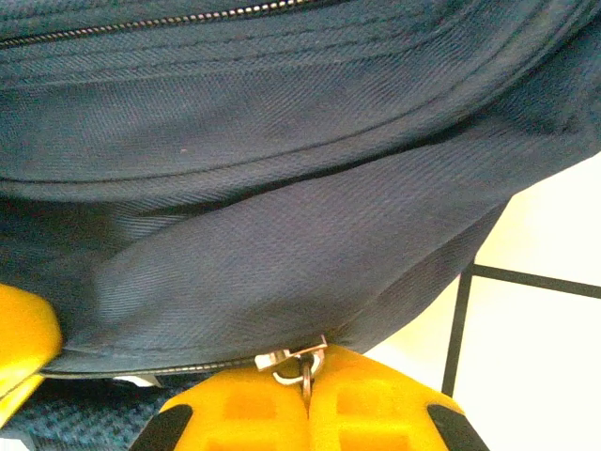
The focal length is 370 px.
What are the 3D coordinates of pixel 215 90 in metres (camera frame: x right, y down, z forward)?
(-0.022, -0.035, 0.095)

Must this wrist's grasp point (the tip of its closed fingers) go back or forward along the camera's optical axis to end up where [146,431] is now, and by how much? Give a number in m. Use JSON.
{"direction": "back", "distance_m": 0.036}

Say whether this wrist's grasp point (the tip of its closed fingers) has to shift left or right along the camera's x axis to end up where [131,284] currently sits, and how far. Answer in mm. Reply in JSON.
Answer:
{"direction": "left", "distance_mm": 44}

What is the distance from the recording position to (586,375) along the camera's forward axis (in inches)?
4.51

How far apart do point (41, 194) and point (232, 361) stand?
76 mm

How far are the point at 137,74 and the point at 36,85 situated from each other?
3.5 centimetres

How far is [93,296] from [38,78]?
0.066 meters

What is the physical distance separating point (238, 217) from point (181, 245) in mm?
16

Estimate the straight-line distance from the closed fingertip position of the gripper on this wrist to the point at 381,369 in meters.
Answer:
0.024

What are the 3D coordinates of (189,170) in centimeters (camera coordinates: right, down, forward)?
(-2.8, -1.5, 9.2)

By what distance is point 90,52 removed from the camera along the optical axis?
0.100 metres

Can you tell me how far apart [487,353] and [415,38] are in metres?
0.099

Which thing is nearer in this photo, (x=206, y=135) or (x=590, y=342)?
(x=206, y=135)

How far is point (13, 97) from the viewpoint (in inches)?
4.33

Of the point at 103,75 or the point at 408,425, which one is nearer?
the point at 408,425

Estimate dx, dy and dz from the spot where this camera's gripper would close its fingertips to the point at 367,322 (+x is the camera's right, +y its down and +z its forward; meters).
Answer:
(0.016, -0.009, 0.007)

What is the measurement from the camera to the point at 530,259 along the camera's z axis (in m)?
0.123

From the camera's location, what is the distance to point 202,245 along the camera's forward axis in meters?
0.088

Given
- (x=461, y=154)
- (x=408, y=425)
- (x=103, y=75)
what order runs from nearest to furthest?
(x=408, y=425) < (x=461, y=154) < (x=103, y=75)

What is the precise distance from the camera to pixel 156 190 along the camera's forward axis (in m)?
0.094

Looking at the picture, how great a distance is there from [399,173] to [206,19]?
0.200ft

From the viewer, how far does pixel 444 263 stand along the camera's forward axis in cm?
10.2

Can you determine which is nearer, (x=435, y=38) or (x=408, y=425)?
(x=408, y=425)

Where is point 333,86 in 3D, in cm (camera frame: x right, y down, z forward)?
(0.8, -3.4, 8.8)

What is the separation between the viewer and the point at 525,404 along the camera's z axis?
11.7 centimetres

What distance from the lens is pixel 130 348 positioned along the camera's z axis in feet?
0.291

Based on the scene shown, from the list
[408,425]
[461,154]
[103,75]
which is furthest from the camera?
[103,75]
